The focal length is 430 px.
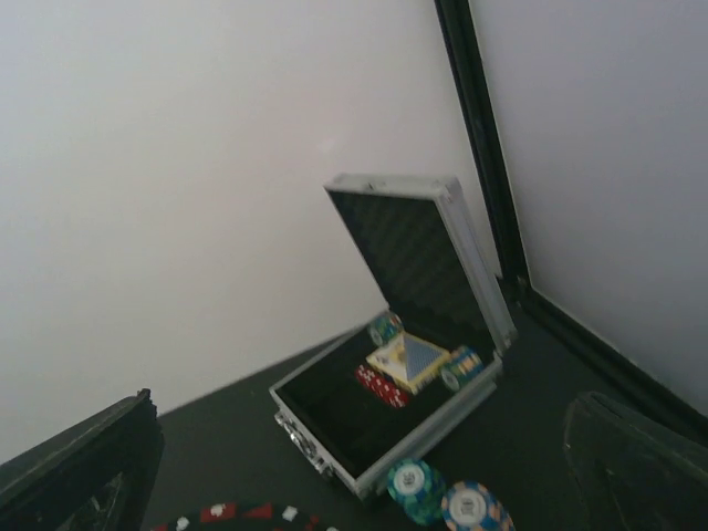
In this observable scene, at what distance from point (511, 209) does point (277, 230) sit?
0.327 m

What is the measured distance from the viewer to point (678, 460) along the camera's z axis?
6.2cm

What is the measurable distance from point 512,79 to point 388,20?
0.166 metres

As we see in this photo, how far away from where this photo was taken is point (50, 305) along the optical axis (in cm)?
57.5

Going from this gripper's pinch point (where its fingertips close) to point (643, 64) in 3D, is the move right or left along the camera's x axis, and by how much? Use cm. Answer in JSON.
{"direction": "right", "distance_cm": 20.8}

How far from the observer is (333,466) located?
1.358 feet

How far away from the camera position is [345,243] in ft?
2.033

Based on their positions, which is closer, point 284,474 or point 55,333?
point 284,474

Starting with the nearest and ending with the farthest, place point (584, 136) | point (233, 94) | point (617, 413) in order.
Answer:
point (617, 413) → point (584, 136) → point (233, 94)

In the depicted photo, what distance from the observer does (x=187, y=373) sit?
0.649m

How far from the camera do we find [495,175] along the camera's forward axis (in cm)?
58.1

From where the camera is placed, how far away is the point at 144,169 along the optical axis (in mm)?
531

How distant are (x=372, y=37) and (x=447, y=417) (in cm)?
44.2

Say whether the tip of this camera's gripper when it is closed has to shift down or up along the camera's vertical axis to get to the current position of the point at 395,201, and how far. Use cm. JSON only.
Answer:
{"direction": "up", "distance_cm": 9.9}

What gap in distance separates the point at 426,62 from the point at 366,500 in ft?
1.643

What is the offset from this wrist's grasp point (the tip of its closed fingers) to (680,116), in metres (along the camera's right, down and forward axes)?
(0.227, -0.137, 0.201)

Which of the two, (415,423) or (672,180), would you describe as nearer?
(672,180)

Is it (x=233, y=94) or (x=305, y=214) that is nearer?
(x=233, y=94)

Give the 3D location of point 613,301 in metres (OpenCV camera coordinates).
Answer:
(0.289, 0.038, 0.470)

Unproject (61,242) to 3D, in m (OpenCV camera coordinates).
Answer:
(-0.367, -0.031, 0.546)

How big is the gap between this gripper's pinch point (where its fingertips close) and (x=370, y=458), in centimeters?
35.9

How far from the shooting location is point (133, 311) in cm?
59.9

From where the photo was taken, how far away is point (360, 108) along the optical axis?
0.549 meters

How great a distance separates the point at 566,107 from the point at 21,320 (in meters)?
0.703

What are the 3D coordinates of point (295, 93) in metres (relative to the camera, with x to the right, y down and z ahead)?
(-0.066, -0.212, 0.528)

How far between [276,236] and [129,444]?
0.522 m

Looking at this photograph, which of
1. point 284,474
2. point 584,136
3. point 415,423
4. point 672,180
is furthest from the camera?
point 284,474
